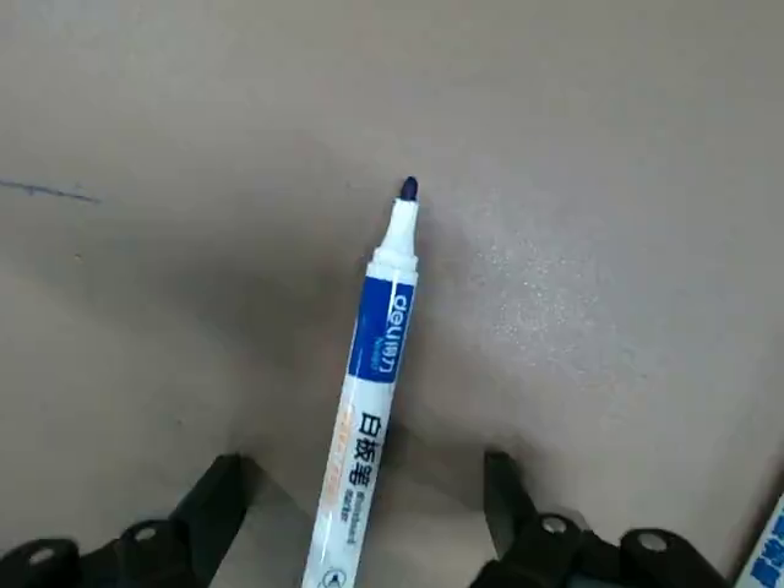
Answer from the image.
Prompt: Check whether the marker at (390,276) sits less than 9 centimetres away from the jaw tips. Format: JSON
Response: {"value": true}

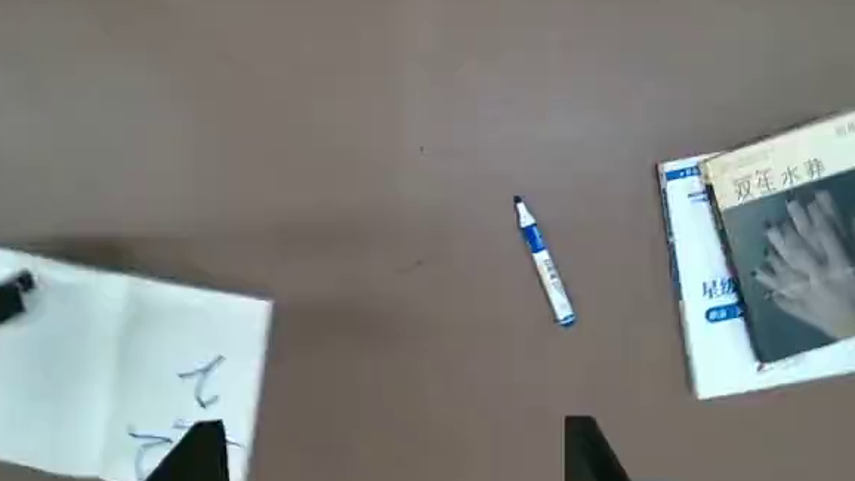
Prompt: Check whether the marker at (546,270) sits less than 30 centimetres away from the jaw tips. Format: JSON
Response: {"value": false}

